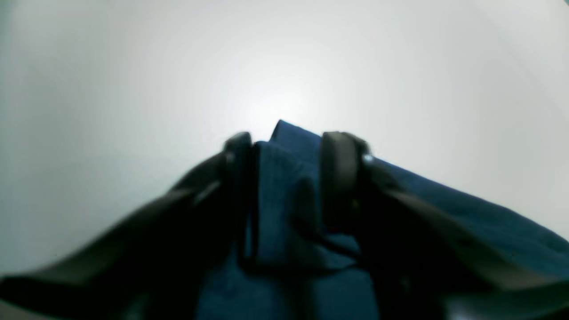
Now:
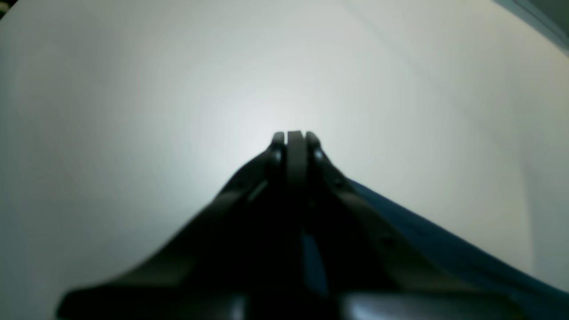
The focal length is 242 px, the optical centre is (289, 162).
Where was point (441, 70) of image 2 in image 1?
[498, 26]
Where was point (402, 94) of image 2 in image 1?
[454, 50]
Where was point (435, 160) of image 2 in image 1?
[490, 128]
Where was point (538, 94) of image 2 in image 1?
out of view
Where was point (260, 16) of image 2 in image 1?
out of view
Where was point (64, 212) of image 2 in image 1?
[57, 159]
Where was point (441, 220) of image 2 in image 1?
[493, 196]
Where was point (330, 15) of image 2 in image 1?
out of view
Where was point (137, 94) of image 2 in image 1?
[143, 24]
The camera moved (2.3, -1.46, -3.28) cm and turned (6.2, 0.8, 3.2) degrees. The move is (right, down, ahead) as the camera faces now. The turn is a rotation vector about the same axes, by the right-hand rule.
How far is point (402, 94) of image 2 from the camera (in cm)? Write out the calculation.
In image 1: (454, 50)
Lens distortion: small
With the camera's turn undone = (454, 50) rotated by (-6.2, -0.8, -3.2) degrees = (437, 73)
Disparity in x = 437 − 402 = 35 px
Pixels from centre = 437 − 289 = 148 px
Depth = (focal length × move right − pixels from centre × move ahead) ÷ disparity = (242 × 2.3 − 148 × (-3.28)) ÷ 35 = (556.6 − (-485.44)) ÷ 35 = 1042.04 ÷ 35 = 29.8 cm
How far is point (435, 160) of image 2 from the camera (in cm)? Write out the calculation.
In image 1: (490, 128)
Lens distortion: small
With the camera's turn undone = (490, 128) rotated by (-6.2, -0.8, -3.2) degrees = (481, 144)
Disparity in x = 481 − 435 = 46 px
Pixels from centre = 481 − 289 = 192 px
Depth = (focal length × move right − pixels from centre × move ahead) ÷ disparity = (242 × 2.3 − 192 × (-3.28)) ÷ 46 = (556.6 − (-629.76)) ÷ 46 = 1186.36 ÷ 46 = 25.8 cm
